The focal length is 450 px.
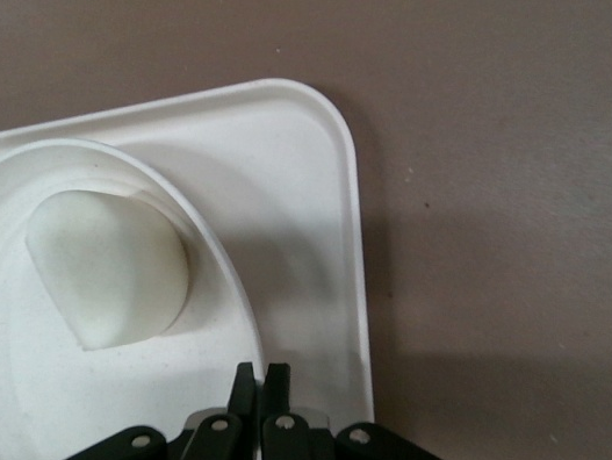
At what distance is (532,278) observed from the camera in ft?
0.51

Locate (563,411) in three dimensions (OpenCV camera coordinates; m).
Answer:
(0.087, 0.061, 0.154)

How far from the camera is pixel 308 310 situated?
177 millimetres

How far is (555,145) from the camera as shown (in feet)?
0.51

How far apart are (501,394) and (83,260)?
0.502 ft

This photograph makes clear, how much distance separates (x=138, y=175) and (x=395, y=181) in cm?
10.0

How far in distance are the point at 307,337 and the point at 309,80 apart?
0.10m

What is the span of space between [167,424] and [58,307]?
2.82 inches

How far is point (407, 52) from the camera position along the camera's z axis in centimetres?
17.0

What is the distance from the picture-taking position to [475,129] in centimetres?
16.3

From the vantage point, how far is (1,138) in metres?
0.22

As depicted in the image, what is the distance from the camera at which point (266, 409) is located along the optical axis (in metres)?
0.13

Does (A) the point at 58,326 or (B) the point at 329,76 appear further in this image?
(A) the point at 58,326

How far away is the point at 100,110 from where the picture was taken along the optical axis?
0.22m

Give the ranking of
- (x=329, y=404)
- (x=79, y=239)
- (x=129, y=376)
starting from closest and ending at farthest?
1. (x=79, y=239)
2. (x=329, y=404)
3. (x=129, y=376)

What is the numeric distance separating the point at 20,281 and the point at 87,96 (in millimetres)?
94

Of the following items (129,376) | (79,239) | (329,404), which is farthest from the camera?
(129,376)

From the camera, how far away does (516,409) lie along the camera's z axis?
158 millimetres

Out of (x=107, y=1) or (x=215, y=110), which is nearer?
(x=215, y=110)

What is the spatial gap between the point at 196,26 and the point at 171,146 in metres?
0.06

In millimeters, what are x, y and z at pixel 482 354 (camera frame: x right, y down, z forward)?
(63, 44, 161)

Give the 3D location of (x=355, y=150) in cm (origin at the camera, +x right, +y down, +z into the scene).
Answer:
(1.9, -3.1, 17.6)

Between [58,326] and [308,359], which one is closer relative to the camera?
[308,359]
